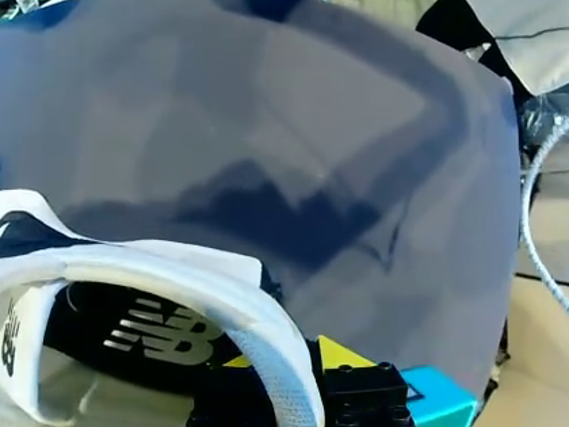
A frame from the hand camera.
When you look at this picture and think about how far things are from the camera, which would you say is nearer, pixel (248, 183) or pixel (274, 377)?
pixel (274, 377)

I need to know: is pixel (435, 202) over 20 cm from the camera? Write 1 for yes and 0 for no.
1

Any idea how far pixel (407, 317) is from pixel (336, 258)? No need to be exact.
17 cm

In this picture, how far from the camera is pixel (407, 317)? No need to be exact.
43 cm

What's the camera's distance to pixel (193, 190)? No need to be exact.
37 cm

